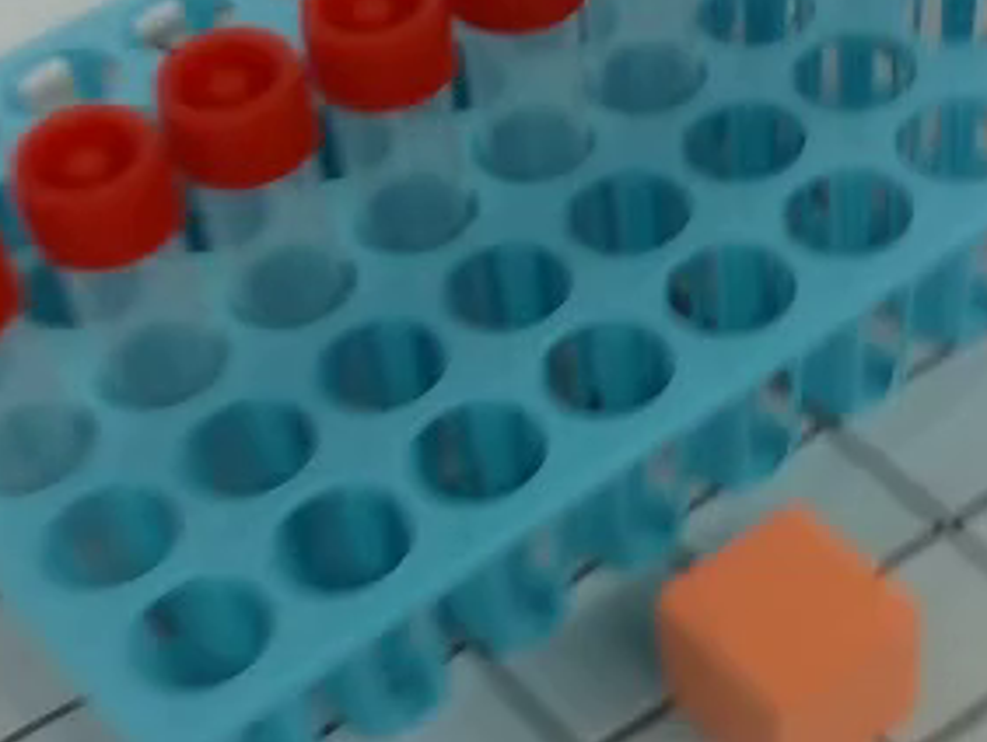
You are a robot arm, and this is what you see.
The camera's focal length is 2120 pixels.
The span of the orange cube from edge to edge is 0.048 meters.
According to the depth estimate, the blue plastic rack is 0.407 meters from the camera.
